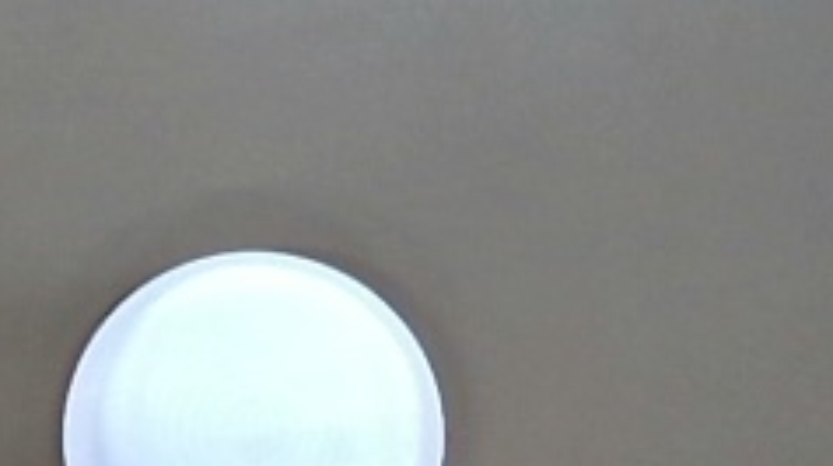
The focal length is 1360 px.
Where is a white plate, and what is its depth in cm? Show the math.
Pixel: (218, 404)
Opposite edges: (61, 437), (446, 437)
Span in the image = 446 - 61 = 385 px
Physical span: about 18.8 cm
Depth = focal length * physical span / span in the image = 1360 * 18.8 / 385 = 66.4 cm
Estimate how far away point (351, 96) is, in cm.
65.5
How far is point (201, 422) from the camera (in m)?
0.67
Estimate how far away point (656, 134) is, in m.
0.66
